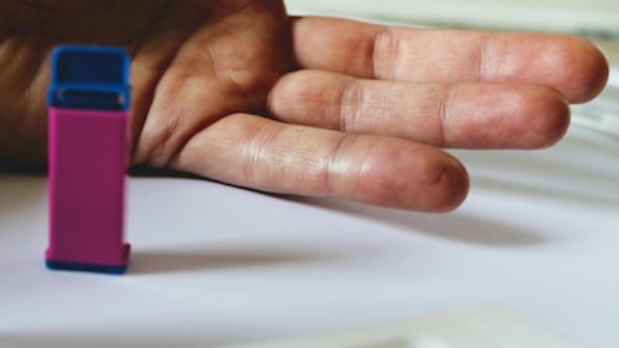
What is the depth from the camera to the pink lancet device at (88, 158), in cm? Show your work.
Opposite edges: (91, 46), (87, 271)
Actual size across the line of sight ≈ 4.0 cm
Apparent size = √((91 − 87)² + (271 − 46)²) = 225 px
Focal length ≈ 1660 px
Distance = focal length × actual size / apparent size = 1660 × 4.0 / 225 = 29.5 cm
